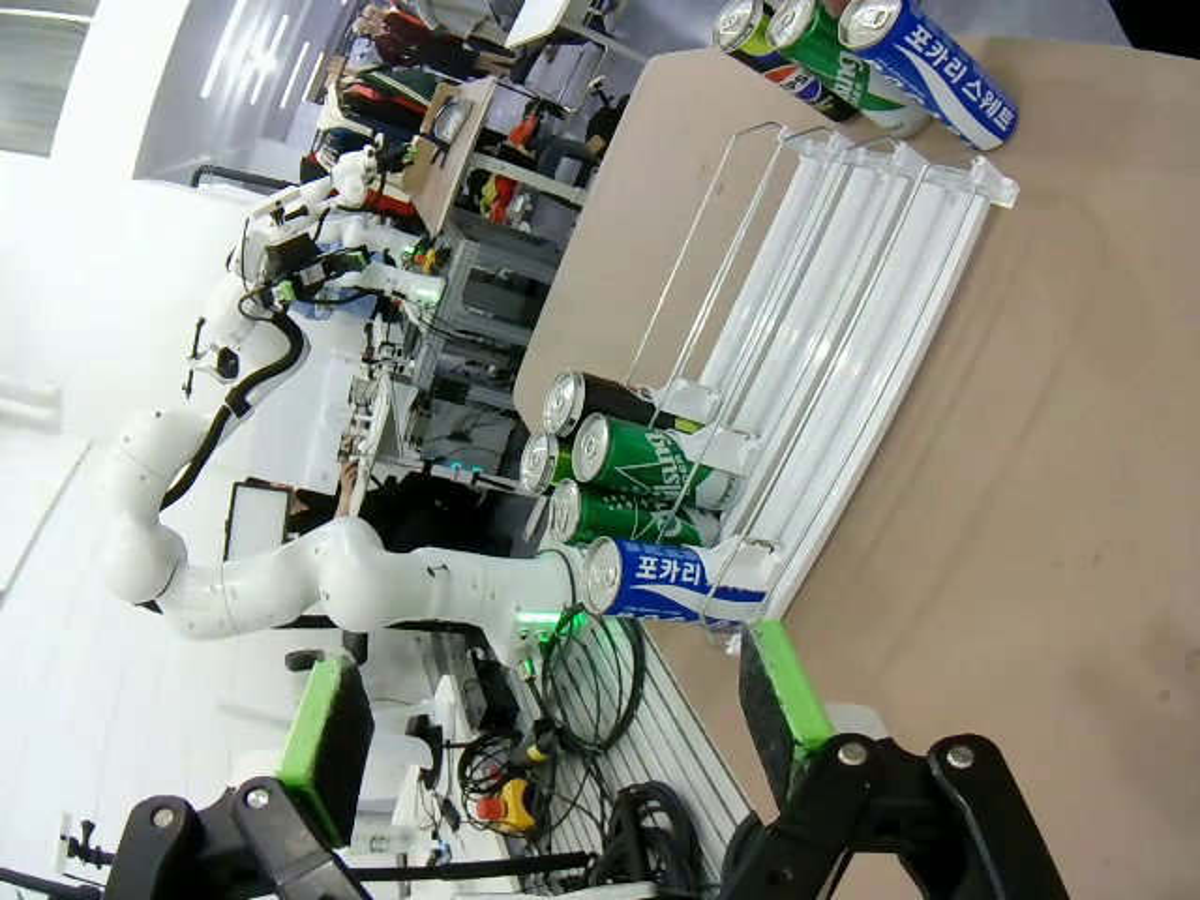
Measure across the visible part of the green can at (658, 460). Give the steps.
True size ≈ 5.2 cm
Edges: (648, 498), (666, 431)
Size in the image = √((666 − 648)² + (498 − 431)²) = 69 px
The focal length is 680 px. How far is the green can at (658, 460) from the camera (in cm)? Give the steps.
Distance from the camera = focal length × true size ÷ size in the image = 680 × 5.2 ÷ 69 = 51.2 cm
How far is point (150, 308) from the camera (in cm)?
336.9
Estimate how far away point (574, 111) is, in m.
3.767
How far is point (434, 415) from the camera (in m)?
3.419
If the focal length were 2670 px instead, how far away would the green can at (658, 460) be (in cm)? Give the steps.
Distance from the camera = focal length × true size ÷ size in the image = 2670 × 5.2 ÷ 69 = 201.2 cm
